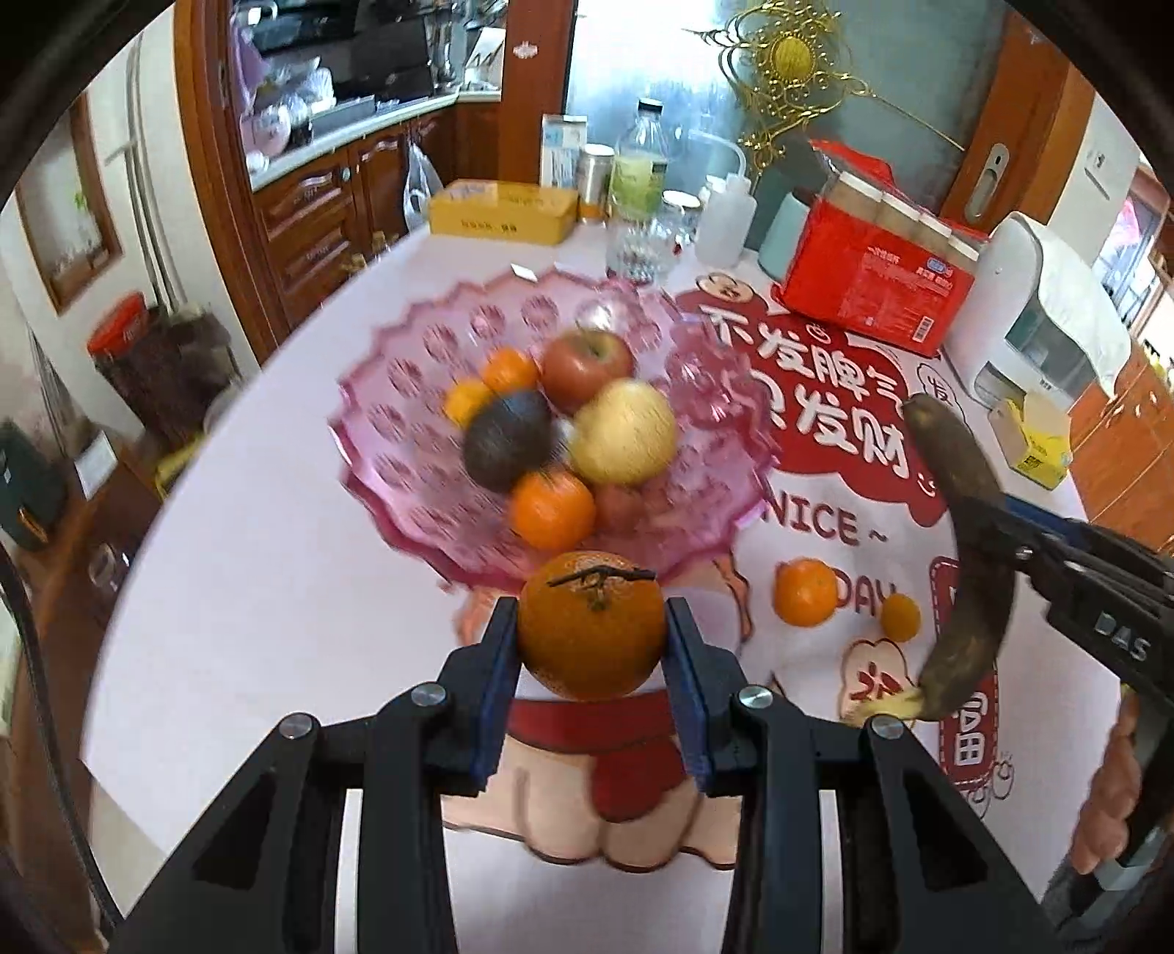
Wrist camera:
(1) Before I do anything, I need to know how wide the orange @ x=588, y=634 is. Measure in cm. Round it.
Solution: About 4 cm.
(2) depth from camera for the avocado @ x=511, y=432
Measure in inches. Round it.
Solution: Around 10 in.
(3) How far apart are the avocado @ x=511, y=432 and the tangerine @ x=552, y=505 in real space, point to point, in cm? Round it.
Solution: Close to 6 cm.
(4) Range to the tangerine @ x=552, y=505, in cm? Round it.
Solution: Approximately 23 cm.
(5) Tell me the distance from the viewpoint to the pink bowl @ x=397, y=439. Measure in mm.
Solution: The camera is 264 mm from the pink bowl @ x=397, y=439.
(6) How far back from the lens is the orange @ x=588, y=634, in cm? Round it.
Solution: Close to 10 cm.
